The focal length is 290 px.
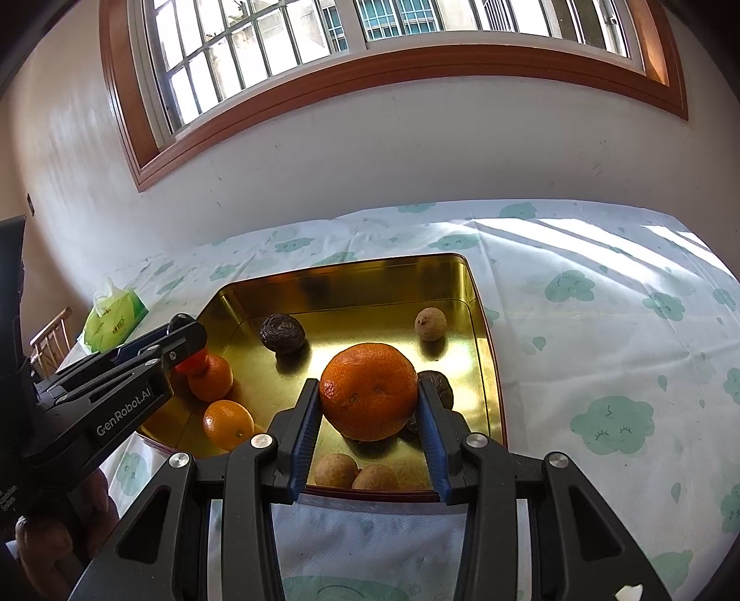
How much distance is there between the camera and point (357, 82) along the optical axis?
39.7cm

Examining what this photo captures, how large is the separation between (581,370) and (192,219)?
0.910 meters

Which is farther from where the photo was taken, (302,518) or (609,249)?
(609,249)

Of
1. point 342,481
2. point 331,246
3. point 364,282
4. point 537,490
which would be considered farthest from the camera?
point 331,246

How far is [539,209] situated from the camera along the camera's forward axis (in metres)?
0.346

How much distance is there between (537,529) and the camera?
0.167ft

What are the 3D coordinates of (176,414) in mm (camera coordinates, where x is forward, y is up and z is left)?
(189, -84, 161)

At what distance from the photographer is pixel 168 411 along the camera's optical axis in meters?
0.181

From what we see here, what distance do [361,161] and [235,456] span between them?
56.5cm

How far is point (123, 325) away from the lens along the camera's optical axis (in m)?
0.334

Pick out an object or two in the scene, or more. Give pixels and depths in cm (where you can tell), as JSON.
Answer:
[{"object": "large orange", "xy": [369, 391], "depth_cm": 10.2}, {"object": "wooden chair", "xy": [48, 339]}]

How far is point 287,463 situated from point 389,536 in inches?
3.70

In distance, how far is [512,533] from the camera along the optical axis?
0.134 feet

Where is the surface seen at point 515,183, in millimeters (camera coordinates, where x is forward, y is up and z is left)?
(464, 259, -290)

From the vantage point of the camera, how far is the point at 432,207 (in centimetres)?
40.8

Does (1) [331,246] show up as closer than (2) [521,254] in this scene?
No

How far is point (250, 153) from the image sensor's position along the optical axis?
0.538 m

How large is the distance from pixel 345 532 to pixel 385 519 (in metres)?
0.024
